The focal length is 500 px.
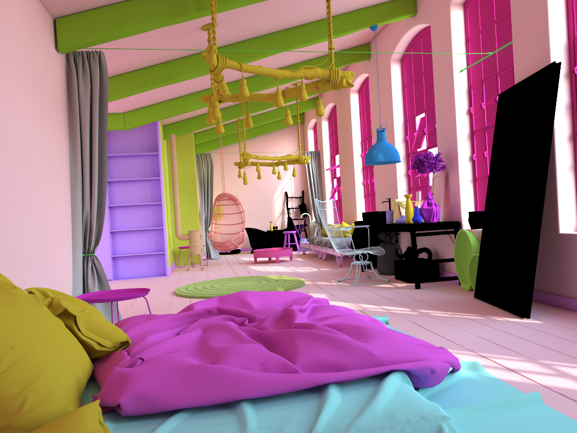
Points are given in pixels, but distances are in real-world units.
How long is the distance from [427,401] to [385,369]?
251mm

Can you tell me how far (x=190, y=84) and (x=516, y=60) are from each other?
16.5 ft

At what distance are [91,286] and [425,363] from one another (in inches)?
137

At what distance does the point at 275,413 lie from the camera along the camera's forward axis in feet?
6.67

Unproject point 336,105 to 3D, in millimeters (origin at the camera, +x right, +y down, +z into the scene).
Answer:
(1189, -2909, 12477)

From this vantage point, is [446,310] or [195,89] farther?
[195,89]

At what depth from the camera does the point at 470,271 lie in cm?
573

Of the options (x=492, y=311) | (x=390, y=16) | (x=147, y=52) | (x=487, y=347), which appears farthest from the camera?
(x=390, y=16)

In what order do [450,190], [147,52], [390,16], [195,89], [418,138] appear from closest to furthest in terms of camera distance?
[147,52]
[450,190]
[390,16]
[418,138]
[195,89]

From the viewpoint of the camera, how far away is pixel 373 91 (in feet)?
30.4

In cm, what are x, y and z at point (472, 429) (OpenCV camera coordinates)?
(83, 94, 227)

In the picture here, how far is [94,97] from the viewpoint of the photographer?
486 centimetres

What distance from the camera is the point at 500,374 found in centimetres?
297

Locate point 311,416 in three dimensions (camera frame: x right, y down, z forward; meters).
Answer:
(0.09, 0.77, 1.99)

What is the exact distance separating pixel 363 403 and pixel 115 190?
835cm

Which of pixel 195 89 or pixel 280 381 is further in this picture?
pixel 195 89

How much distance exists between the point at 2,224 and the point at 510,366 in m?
3.27

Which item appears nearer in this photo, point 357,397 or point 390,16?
point 357,397

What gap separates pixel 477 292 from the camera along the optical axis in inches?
213

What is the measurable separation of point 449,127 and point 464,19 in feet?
4.48

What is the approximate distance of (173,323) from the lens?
3078 millimetres

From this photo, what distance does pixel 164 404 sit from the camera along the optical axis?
6.64ft

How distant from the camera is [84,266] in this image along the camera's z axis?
4.84 meters
